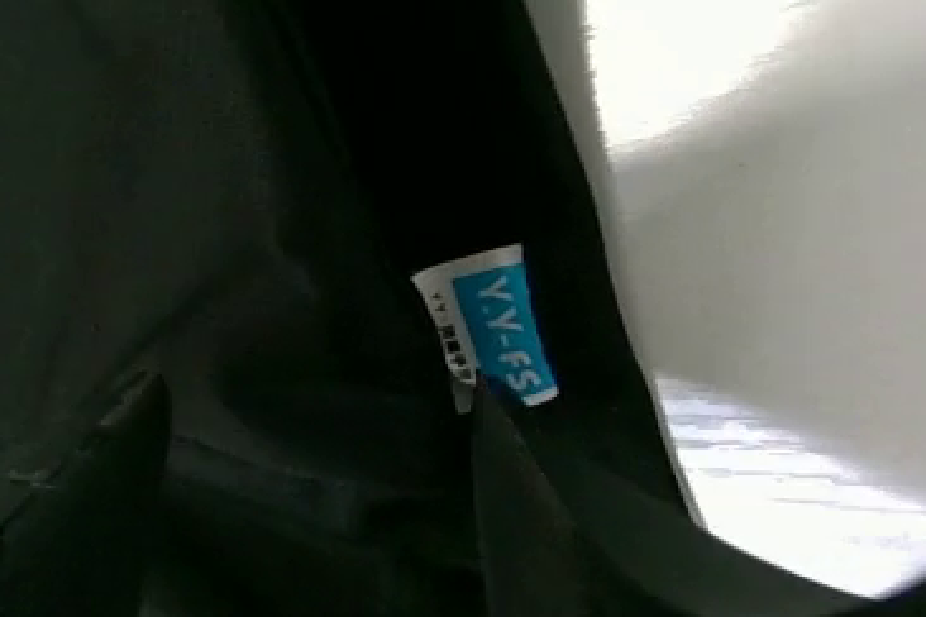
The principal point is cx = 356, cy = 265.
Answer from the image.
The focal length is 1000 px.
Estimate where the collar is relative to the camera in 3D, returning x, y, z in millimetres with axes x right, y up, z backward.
1, 31, -142
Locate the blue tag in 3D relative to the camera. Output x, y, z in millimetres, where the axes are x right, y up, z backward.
20, -10, -150
